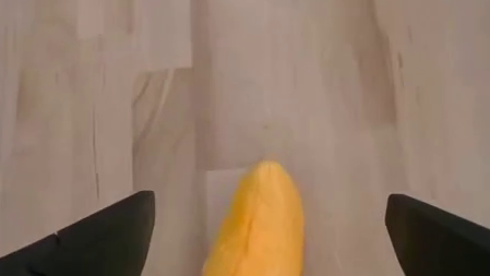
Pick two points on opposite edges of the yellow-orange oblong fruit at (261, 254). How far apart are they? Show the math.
Actual size ≈ 5.1 cm
Edges: (210, 245), (302, 262)
Size in the image = √((302 − 210)² + (262 − 245)²) = 94 px
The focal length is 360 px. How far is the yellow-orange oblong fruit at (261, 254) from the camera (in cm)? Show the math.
Distance from the camera = focal length × actual size ÷ size in the image = 360 × 5.1 ÷ 94 = 19.5 cm
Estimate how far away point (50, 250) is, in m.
0.07
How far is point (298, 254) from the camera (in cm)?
19.1
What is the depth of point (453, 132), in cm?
23.5
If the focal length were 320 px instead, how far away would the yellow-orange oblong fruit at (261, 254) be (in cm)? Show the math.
Distance from the camera = focal length × actual size ÷ size in the image = 320 × 5.1 ÷ 94 = 17.4 cm
